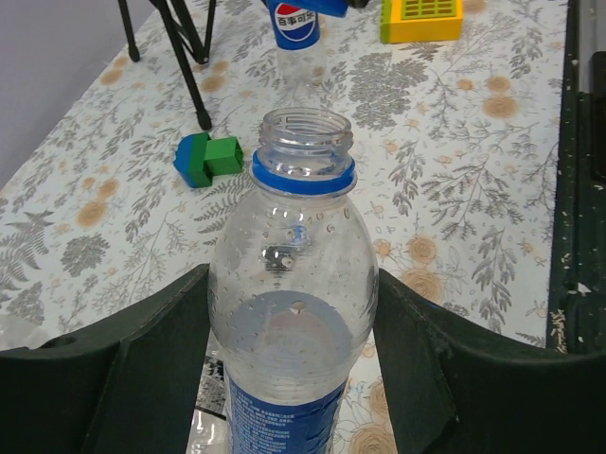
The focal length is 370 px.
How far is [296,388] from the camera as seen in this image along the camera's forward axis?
0.409 feet

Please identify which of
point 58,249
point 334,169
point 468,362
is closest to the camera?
point 468,362

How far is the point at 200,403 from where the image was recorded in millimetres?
284

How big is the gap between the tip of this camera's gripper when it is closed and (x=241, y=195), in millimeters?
313

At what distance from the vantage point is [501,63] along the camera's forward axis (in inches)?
19.06

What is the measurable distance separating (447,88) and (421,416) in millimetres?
483

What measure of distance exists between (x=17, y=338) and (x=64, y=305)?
5.3 centimetres

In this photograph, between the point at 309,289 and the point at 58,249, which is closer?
the point at 309,289

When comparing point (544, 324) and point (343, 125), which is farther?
point (544, 324)

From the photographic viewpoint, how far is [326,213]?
0.347ft

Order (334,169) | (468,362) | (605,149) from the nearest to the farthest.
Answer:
(468,362) → (334,169) → (605,149)

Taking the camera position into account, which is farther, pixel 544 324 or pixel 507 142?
pixel 507 142

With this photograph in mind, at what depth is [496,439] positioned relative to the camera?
0.060 m

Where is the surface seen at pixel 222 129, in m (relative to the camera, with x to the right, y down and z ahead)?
(-0.102, -0.141, 0.517)

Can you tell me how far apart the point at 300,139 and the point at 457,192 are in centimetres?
34.9

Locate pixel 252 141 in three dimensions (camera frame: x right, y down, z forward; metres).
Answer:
(-0.057, -0.118, 0.493)

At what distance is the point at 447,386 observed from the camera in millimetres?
73

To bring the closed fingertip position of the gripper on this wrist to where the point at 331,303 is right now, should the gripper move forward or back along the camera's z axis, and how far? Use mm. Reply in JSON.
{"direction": "back", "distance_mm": 38}

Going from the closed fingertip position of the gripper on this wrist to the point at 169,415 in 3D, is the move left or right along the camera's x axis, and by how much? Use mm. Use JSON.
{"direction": "left", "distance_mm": 32}

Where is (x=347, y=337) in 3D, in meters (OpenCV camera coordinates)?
(0.016, 0.034, 0.118)

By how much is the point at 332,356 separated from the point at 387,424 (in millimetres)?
227

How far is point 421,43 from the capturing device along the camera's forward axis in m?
0.531

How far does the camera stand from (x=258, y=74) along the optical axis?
1.848 feet

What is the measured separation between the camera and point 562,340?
0.315 m

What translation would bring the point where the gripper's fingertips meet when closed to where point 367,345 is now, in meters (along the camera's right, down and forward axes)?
(0.067, 0.087, 0.187)

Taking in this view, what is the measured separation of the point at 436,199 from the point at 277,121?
0.335m

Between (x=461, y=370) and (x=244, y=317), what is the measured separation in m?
0.067
